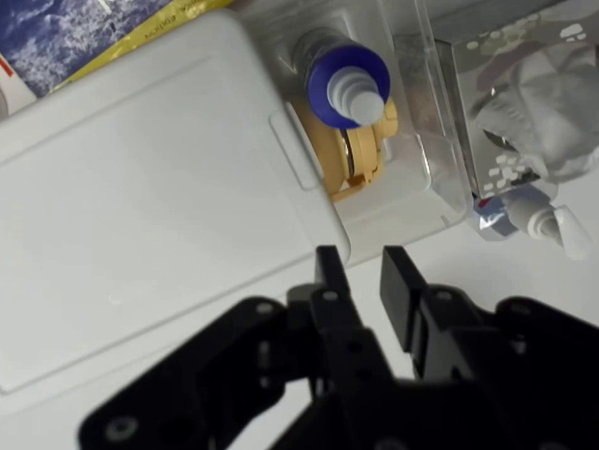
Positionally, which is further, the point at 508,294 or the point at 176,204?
the point at 508,294

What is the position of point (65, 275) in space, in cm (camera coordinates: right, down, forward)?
(-17.0, 3.7, 32.4)

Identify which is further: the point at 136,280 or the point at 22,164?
the point at 136,280

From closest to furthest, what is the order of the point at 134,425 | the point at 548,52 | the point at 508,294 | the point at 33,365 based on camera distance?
the point at 134,425 → the point at 548,52 → the point at 33,365 → the point at 508,294

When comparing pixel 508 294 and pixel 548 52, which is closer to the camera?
pixel 548 52

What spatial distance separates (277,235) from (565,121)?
0.195 meters

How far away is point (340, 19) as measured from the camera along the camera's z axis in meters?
0.393

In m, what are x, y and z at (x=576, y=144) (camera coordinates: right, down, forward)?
(0.163, -0.048, 0.279)

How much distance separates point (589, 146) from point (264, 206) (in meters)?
0.199

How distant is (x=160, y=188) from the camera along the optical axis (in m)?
0.308

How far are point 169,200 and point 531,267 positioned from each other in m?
0.407

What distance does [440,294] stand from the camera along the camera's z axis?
131 millimetres

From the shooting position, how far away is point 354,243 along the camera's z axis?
1.354 ft

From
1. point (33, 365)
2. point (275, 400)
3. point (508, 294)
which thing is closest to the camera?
point (275, 400)

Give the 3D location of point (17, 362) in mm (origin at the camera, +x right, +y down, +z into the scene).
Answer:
(-219, 107, 344)

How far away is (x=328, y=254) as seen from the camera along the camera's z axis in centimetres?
16.0

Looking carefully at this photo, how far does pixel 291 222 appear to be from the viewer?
328mm

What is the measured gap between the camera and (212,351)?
102 mm

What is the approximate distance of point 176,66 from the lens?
0.277 m

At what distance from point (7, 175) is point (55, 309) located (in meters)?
0.105

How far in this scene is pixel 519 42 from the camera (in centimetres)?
29.9

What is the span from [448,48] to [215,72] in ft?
0.495

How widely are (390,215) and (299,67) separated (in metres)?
0.149
